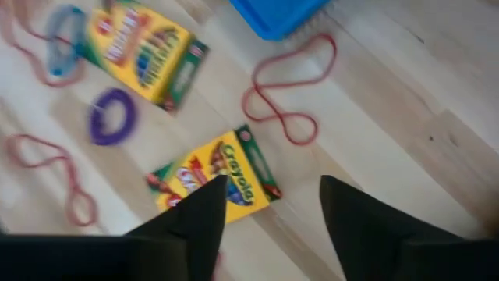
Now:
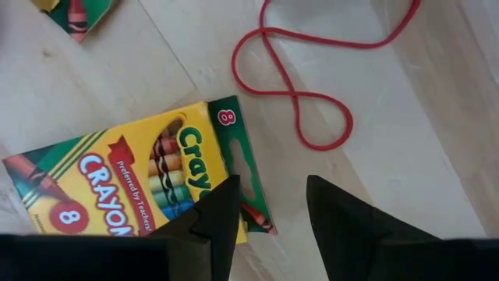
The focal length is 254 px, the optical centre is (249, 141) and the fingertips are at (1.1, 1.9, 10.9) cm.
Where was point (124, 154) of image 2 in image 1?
[197, 165]
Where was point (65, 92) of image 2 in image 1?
[167, 139]
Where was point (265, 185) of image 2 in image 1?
[273, 170]
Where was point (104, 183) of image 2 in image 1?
[190, 182]
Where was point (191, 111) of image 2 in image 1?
[226, 136]
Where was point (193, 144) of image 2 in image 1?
[230, 153]
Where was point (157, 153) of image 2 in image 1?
[213, 161]
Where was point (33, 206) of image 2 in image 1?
[158, 200]
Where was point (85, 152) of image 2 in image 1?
[179, 167]
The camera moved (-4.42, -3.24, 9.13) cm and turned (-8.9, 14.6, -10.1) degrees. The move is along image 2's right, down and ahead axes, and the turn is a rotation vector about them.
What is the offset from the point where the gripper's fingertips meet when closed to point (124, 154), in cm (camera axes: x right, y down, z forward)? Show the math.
In image 1: (197, 165)
Lens distortion: small
Corrected for the turn = (197, 165) rotated by (8.9, -14.6, 10.1) degrees = (124, 109)
Shift in y = 109 - 154 = -45 px
Pixels from centre = 109 - 141 = -32 px
Depth = (focal length · move down - pixels from centre · move ahead) / shift = (254 · (-3.24) - (-32) · 9.13) / (-45) = (-822.96 - (-292.16)) / (-45) = -530.8 / (-45) = 11.8 cm
Right of the camera = (x - centre x) · depth / focal length = (124 - 249) · 11.8 / 254 = -5.8 cm
Down from the camera = (y - centre y) · depth / focal length = (154 - 141) · 11.8 / 254 = 0.6 cm
From the fingertips = (right, down, depth) - fingertips = (-5.8, 0.6, 11.8) - (1.1, 1.9, 10.9) = (-6.9, -1.3, 0.9) cm
If I closed now, would that point be between the fingertips? no
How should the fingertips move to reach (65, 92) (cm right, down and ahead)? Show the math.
In image 1: (167, 139)
Lens distortion: small
Corrected for the turn = (167, 139) rotated by (8.9, -14.6, 10.1) degrees = (91, 73)
Shift in x = 91 - 65 = 26 px
Pixels from centre = 91 - 249 = -158 px
Depth = (focal length · move right - pixels from centre · move ahead) / shift = (254 · (-4.42) - (-158) · 9.13) / 26 = (-1122.68 - (-1442.54)) / 26 = 319.86 / 26 = 12.3 cm
Right of the camera = (x - centre x) · depth / focal length = (65 - 249) · 12.3 / 254 = -8.9 cm
Down from the camera = (y - centre y) · depth / focal length = (92 - 141) · 12.3 / 254 = -2.4 cm
From the fingertips = (right, down, depth) - fingertips = (-8.9, -2.4, 12.3) - (1.1, 1.9, 10.9) = (-10.0, -4.3, 1.4) cm
If I closed now, would that point be between the fingertips? no
